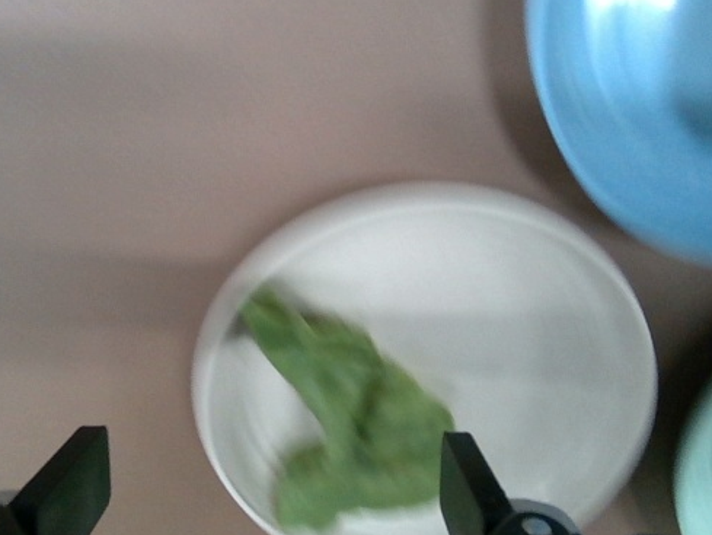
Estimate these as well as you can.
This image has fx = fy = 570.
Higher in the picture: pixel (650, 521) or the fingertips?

In the picture, the fingertips appear higher than pixel (650, 521).

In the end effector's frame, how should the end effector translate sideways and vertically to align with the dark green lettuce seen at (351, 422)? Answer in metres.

You'd move 0.028 m right and 0.024 m down.

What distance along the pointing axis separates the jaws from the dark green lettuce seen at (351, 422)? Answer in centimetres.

8.5 cm from the fingertips.

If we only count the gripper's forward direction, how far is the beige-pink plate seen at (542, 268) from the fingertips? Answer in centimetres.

7.7 cm in the pointing direction.

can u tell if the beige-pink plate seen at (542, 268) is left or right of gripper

Right, I think.

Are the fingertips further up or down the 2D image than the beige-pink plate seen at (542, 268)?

In the 2D image, the fingertips appear further down.

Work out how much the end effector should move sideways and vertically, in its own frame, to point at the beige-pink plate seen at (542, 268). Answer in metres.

Move the gripper 0.107 m right and 0.046 m up.

